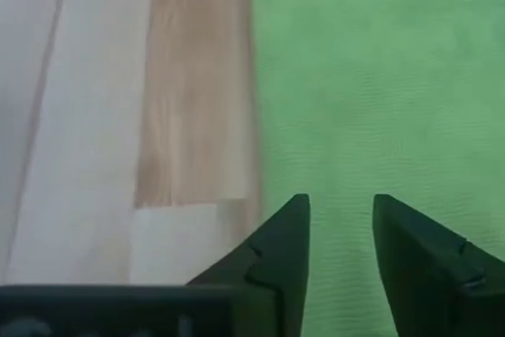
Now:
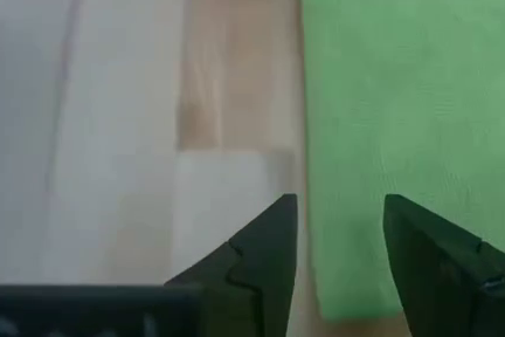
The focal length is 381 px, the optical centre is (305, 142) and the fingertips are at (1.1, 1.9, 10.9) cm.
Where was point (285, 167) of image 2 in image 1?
[238, 217]
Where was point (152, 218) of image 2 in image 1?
[109, 267]
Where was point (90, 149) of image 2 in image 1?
[52, 210]
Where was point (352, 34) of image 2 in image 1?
[303, 80]
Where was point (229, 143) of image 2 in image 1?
[185, 198]
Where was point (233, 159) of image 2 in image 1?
[188, 213]
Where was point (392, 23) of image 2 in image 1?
[340, 67]
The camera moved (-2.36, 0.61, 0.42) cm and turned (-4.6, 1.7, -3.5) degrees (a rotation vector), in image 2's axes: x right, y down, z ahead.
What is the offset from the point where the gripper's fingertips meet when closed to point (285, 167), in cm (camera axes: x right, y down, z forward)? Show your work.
In image 1: (238, 217)
Lens distortion: small
Without the rotation = (238, 217) rotated by (4.6, -1.7, 3.5) degrees = (224, 181)
Shift in x = 224 - 285 = -61 px
Pixels from centre = 224 - 305 = -81 px
Depth = (focal length * move right - pixels from centre * move ahead) / shift = (381 * (-2.36) - (-81) * 0.42) / (-61) = (-899.16 - (-34.02)) / (-61) = -865.14 / (-61) = 14.2 cm
Right of the camera = (x - centre x) * depth / focal length = (285 - 305) * 14.2 / 381 = -0.7 cm
Down from the camera = (y - centre y) * depth / focal length = (167 - 142) * 14.2 / 381 = 0.9 cm
From the fingertips = (right, down, depth) - fingertips = (-0.7, 0.9, 14.2) - (1.1, 1.9, 10.9) = (-1.8, -1.0, 3.3) cm
Between the fingers? no
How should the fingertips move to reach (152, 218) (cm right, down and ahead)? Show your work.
In image 1: (109, 267)
Lens distortion: small
Without the rotation = (109, 267) rotated by (4.6, -1.7, 3.5) degrees = (93, 223)
Shift in x = 93 - 152 = -59 px
Pixels from centre = 93 - 305 = -212 px
Depth = (focal length * move right - pixels from centre * move ahead) / shift = (381 * (-2.36) - (-212) * 0.42) / (-59) = (-899.16 - (-89.04)) / (-59) = -810.12 / (-59) = 13.7 cm
Right of the camera = (x - centre x) * depth / focal length = (152 - 305) * 13.7 / 381 = -5.5 cm
Down from the camera = (y - centre y) * depth / focal length = (218 - 142) * 13.7 / 381 = 2.7 cm
From the fingertips = (right, down, depth) - fingertips = (-5.5, 2.7, 13.7) - (1.1, 1.9, 10.9) = (-6.6, 0.8, 2.8) cm
Between the fingers? no
